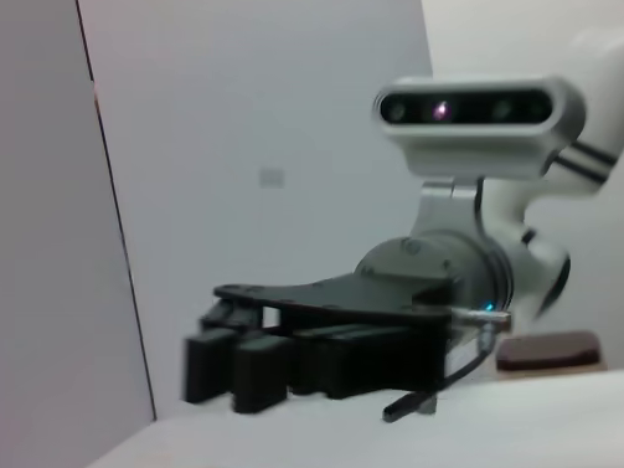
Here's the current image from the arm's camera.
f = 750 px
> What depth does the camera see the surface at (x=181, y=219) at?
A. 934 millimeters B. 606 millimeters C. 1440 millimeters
A
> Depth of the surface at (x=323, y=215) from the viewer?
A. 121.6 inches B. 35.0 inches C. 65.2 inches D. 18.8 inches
B
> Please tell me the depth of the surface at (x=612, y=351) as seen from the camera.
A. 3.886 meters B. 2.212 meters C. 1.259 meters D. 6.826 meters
B
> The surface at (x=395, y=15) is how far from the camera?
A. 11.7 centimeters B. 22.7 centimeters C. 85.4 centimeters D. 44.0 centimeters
C
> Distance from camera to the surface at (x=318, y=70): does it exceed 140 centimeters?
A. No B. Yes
A
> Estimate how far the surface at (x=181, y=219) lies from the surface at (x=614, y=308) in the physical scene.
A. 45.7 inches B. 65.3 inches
B
